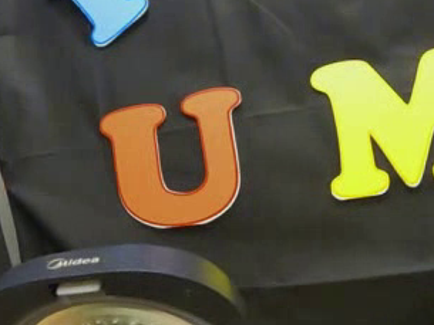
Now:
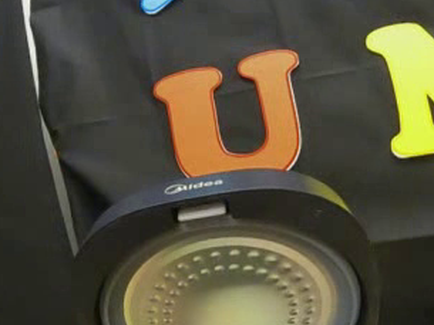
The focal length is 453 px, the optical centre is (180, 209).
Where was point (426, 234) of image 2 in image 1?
[362, 274]
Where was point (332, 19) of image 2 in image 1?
[278, 55]
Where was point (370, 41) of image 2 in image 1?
[315, 79]
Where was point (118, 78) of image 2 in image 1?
[66, 111]
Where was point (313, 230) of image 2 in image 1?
[186, 306]
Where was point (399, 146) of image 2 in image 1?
[339, 188]
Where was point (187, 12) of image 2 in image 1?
[134, 45]
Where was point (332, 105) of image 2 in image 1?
[273, 145]
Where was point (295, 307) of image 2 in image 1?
out of view
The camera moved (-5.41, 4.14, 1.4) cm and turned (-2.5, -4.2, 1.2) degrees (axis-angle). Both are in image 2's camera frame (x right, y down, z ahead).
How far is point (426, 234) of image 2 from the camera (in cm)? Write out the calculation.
Same point in image 1: (362, 274)
Lens distortion: too large to triangulate
Depth by eye: about 72.2 cm
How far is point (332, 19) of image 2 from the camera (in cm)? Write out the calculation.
Same point in image 1: (278, 55)
Lens distortion: too large to triangulate
Depth by eye: about 76.4 cm
